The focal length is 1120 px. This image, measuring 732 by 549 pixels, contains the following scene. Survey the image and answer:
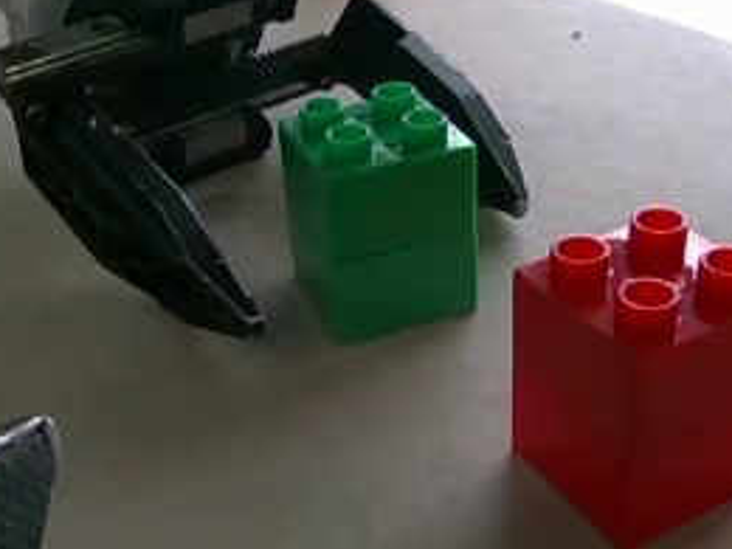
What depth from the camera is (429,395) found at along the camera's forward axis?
21.1 centimetres

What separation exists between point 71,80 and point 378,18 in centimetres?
8.0

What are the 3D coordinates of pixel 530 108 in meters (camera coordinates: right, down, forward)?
(0.046, -0.046, 0.313)

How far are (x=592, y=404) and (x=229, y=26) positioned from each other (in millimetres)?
144

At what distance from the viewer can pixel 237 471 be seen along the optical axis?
0.636ft

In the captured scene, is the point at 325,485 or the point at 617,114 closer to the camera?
the point at 325,485

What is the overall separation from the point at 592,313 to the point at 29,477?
9.9 cm

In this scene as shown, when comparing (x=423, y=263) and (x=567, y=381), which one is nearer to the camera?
(x=567, y=381)

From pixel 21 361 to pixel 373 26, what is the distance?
0.402 ft

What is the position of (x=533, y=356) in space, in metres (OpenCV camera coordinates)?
(0.027, 0.013, 0.182)

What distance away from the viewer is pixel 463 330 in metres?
0.23

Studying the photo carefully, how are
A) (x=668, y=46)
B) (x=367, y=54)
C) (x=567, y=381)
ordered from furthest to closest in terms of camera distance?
(x=668, y=46)
(x=367, y=54)
(x=567, y=381)

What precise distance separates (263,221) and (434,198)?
2.52 inches

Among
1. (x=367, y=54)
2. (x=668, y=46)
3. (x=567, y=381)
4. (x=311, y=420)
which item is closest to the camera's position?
(x=567, y=381)

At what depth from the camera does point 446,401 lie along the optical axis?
209 millimetres

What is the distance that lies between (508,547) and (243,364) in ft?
0.23

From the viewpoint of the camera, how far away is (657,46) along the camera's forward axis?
1.130 ft

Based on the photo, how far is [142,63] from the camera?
25.9 cm

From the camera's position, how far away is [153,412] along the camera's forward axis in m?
0.21

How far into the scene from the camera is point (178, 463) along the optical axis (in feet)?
0.64

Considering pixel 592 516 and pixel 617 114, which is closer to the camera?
pixel 592 516

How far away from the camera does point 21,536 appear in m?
0.09

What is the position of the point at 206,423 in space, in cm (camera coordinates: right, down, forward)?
(-3.0, 2.8, 20.6)
